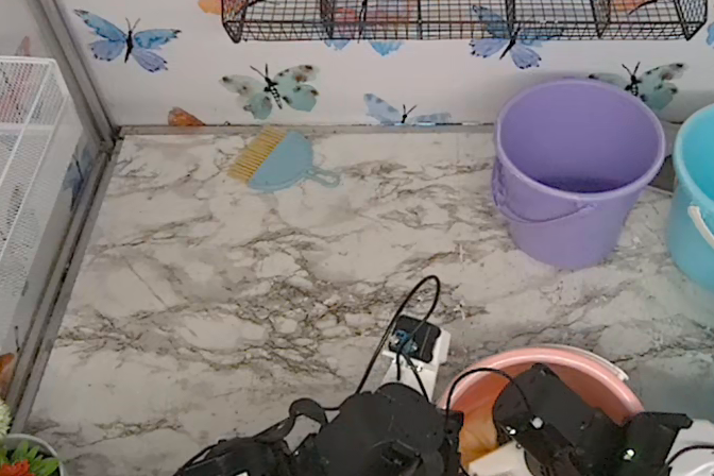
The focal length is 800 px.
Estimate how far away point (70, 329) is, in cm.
101.1
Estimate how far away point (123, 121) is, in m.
1.26
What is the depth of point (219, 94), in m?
1.22
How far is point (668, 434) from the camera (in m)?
0.62
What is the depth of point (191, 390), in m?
0.96
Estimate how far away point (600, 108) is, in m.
1.02
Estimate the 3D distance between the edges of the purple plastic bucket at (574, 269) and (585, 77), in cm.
25.7
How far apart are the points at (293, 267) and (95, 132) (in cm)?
42.1
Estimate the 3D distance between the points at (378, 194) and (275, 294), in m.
0.21
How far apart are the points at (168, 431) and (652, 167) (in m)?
0.65
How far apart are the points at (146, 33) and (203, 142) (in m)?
0.18
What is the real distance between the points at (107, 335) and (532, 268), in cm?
55.2
